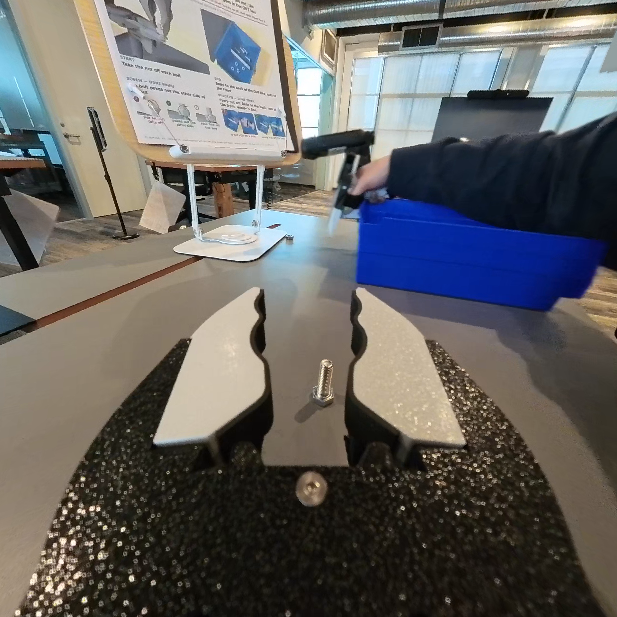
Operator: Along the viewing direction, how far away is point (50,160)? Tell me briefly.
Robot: Measured from the camera, point (50,160) is 3.0 m away.
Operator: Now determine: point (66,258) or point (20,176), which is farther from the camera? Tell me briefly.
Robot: Checking point (66,258) against point (20,176), the farther from the camera turns out to be point (20,176).
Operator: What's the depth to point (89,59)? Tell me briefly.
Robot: Point (89,59) lies at roughly 3.0 m from the camera.
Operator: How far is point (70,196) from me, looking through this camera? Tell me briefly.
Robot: In camera coordinates, point (70,196) has a depth of 3.3 m.
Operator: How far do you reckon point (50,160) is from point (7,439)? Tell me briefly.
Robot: As the crow flies, point (50,160) to point (7,439) is 4.3 m.
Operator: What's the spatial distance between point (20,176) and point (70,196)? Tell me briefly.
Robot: Straight-line distance, point (20,176) to point (70,196): 0.5 m.
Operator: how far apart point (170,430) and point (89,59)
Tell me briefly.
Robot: The distance from point (170,430) to point (89,59) is 4.8 m.
